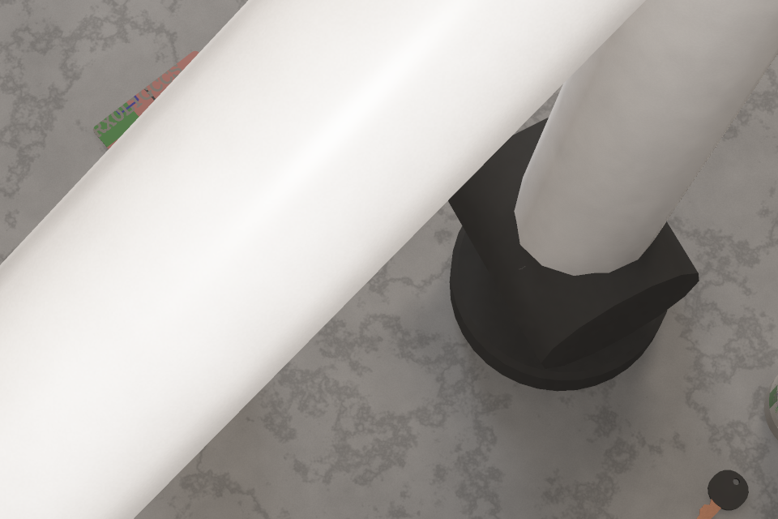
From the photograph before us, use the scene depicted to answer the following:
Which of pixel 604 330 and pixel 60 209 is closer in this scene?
pixel 60 209

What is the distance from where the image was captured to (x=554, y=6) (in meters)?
0.440

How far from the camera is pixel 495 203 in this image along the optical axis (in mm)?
952

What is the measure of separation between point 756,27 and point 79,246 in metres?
0.320

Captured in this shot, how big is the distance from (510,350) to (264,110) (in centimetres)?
59.7

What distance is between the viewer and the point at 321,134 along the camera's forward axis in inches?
17.42

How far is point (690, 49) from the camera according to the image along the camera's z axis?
692 millimetres

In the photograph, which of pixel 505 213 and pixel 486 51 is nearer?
pixel 486 51

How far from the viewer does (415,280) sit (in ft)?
3.529

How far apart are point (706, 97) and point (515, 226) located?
23.3 cm

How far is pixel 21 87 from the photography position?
1117mm

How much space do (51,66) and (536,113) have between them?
31.7 cm

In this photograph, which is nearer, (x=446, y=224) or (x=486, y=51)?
(x=486, y=51)

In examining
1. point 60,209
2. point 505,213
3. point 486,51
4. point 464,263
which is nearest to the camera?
point 486,51

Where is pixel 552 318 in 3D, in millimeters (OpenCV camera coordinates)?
(89, 32, 937)

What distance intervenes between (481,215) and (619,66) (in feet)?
0.776

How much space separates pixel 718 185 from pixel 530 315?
0.688 ft

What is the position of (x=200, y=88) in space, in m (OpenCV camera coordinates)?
(-0.050, -0.045, 0.457)

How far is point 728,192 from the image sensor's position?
3.583ft

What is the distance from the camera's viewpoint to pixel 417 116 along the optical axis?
1.453ft

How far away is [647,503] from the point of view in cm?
103.2

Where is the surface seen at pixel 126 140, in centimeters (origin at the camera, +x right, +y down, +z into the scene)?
(-7.2, -3.3, 47.3)

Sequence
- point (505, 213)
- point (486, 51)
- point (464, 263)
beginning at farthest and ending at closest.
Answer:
point (464, 263) > point (505, 213) > point (486, 51)
